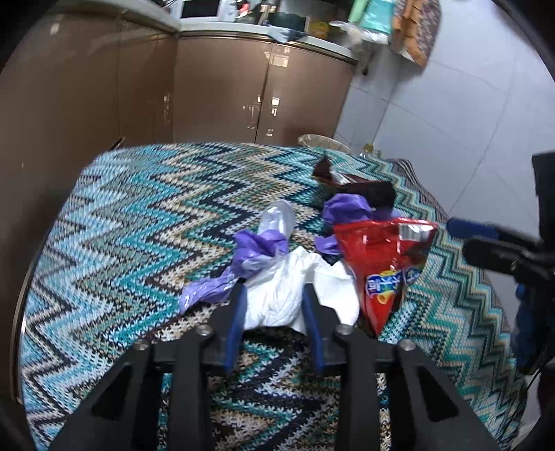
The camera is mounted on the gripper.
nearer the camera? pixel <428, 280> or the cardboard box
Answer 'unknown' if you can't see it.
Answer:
unknown
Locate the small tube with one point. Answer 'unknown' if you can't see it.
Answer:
unknown
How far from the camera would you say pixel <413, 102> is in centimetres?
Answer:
66.8
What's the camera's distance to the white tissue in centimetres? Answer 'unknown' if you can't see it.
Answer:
11.3
